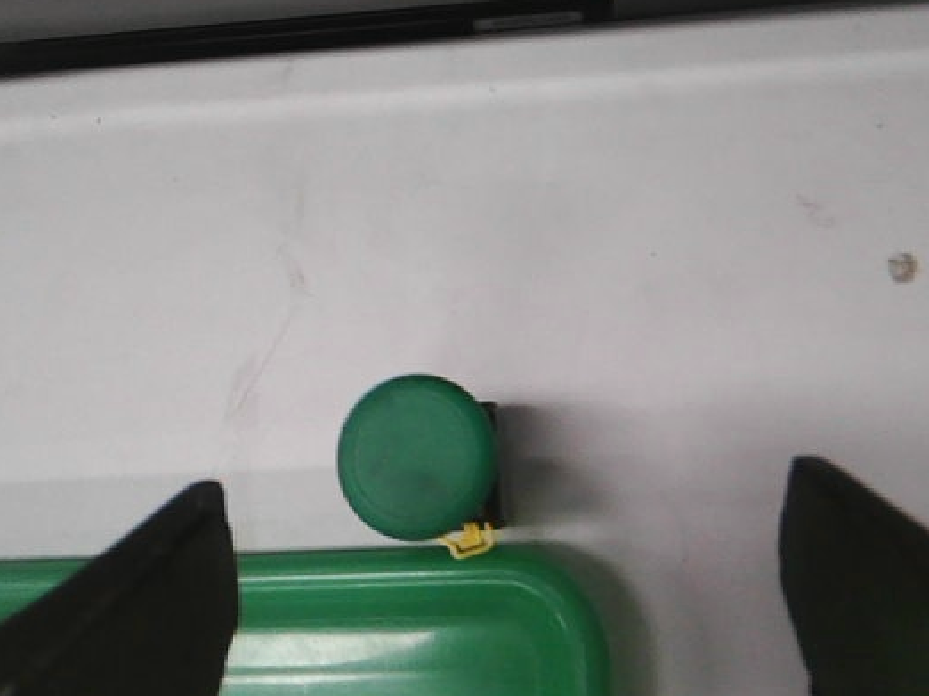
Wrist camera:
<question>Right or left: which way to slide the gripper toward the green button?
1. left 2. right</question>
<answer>1.</answer>
